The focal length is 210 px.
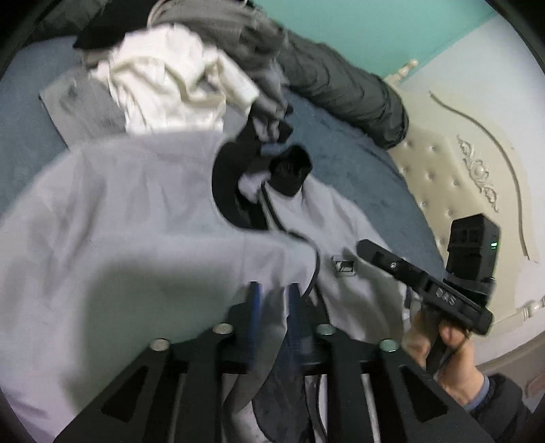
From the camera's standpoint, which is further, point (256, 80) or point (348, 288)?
point (256, 80)

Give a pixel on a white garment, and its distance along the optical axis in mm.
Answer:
[170, 82], 173 mm

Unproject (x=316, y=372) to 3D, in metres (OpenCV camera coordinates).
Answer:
(0.015, 0.050, 0.062)

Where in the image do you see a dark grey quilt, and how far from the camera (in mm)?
(341, 85), 615 mm

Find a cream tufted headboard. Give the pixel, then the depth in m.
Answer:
(443, 177), 0.698 m

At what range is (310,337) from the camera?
0.246 ft

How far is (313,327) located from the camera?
0.08m

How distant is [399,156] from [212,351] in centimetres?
112.6

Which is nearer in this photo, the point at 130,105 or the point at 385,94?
the point at 130,105

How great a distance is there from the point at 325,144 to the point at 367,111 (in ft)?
1.39

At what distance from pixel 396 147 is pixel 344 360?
1128mm

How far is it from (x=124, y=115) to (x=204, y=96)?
0.10 metres

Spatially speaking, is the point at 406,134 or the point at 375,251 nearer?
the point at 375,251

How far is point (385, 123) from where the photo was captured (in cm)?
75.2

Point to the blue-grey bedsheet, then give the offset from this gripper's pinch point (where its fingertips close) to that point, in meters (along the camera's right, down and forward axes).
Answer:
[344, 153], offset (0.211, -0.269, 0.439)

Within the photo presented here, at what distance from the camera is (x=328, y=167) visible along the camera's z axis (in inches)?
17.85

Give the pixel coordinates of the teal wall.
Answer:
(357, 31)

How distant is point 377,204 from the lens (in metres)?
0.54

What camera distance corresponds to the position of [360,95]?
0.67m

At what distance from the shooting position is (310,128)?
20.11 inches

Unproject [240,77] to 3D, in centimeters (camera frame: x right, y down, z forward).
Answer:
(-4.5, -21.3, 23.0)

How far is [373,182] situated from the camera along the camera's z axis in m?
0.60

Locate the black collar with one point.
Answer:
(225, 187)
